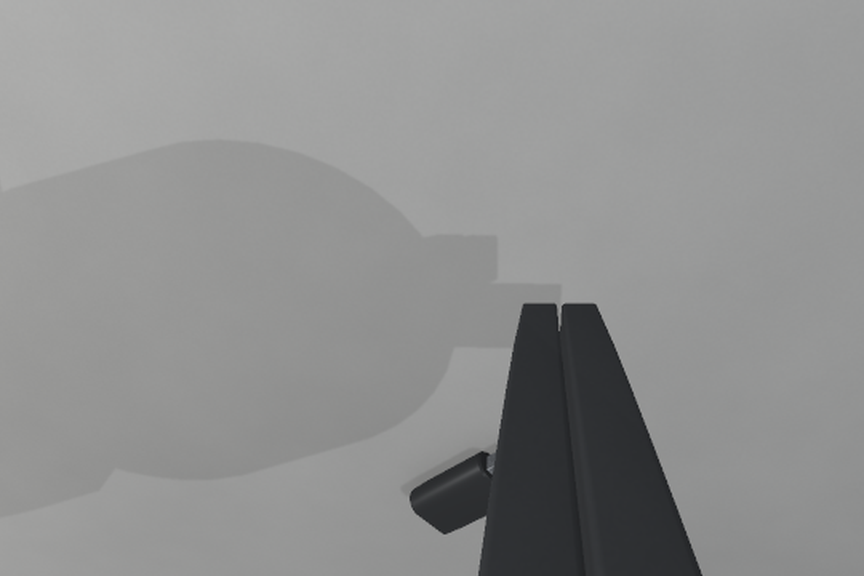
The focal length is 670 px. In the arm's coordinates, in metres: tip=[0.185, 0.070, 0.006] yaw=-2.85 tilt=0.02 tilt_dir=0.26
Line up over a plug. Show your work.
Plug: pixel (456, 495)
Going straight down, the gripper lands at: (551, 234)
Offset right in the picture: about -0.022 m
Offset up in the picture: about -0.078 m
Picture right, in the arm's axes = (cos(yaw), sin(yaw)) = (cos(-2.85), sin(-2.85)) = (-0.958, -0.287)
Picture up, in the arm's axes = (-sin(yaw), cos(yaw)) = (0.287, -0.958)
Move = offset right * picture right + offset up * picture up = -0.022 * (-0.958, -0.287) + (-0.078) * (0.287, -0.958) = (-0.001, 0.081) m
New position = tip + move = (0.185, 0.070) + (-0.001, 0.081) = (0.184, 0.151) m
Distance to move = sqrt((-0.001)^2 + 0.081^2) = 0.081 m
Lined up to begin with (within 0.02 m)? 0.081 >= 0.02, so no
